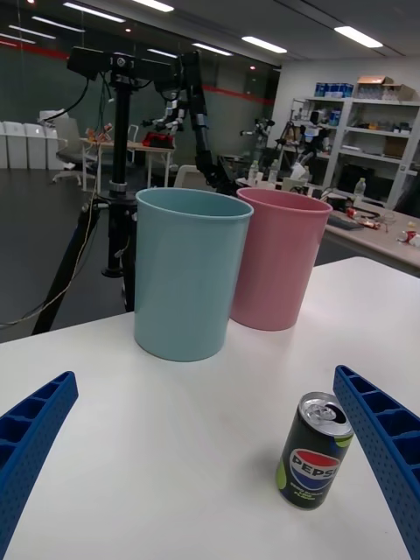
> Not the length, the width: how wide is the light blue bin at (185, 273)? In mm, please. Answer in JSON.
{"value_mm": 144}
> The pink bin at (276, 258) and the can: which of them is farther from the lens? Answer in JSON.
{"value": "pink bin"}
> How long is the light blue bin at (185, 273) in reality? In mm, please. Answer in JSON.
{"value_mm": 269}
> Estimate the camera's range to the light blue bin at (185, 273). In mm, please. Answer in JSON.
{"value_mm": 440}
> Any idea how far the can at (314, 451) is from the light blue bin at (185, 273)? In mm, please. Answer in JSON.
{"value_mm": 245}
